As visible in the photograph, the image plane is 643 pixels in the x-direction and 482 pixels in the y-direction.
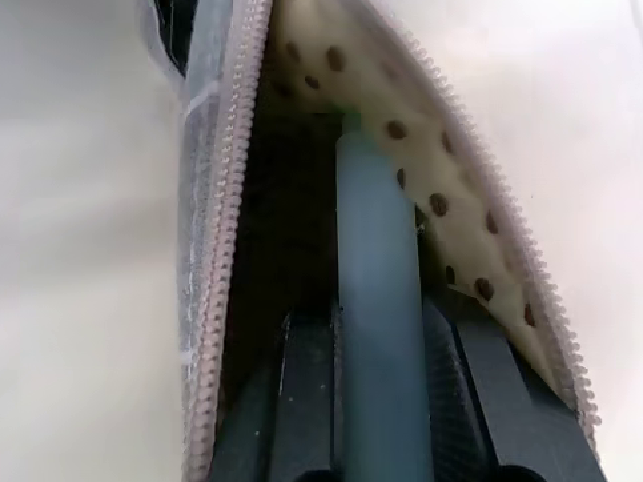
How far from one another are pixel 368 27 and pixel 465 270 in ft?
0.128

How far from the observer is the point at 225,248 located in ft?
0.234

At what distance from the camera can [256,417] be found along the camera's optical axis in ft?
0.205

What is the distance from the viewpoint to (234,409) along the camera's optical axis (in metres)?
0.065

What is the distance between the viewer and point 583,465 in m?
0.056

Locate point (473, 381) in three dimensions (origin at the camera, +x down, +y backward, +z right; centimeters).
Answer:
(1.8, -6.5, 1.9)

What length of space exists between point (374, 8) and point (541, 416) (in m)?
0.057

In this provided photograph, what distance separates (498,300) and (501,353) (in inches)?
0.40

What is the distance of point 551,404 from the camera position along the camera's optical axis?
62mm

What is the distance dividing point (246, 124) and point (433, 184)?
0.030 metres

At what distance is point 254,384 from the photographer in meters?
0.067

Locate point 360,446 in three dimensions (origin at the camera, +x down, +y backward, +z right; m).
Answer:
(0.030, -0.075, 0.006)

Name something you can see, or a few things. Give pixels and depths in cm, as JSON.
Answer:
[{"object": "marker", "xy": [382, 384], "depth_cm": 7.8}]

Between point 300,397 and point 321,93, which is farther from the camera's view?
point 321,93

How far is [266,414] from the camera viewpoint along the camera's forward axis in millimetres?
63

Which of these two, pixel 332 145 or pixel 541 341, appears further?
pixel 332 145

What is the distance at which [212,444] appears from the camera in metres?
0.066
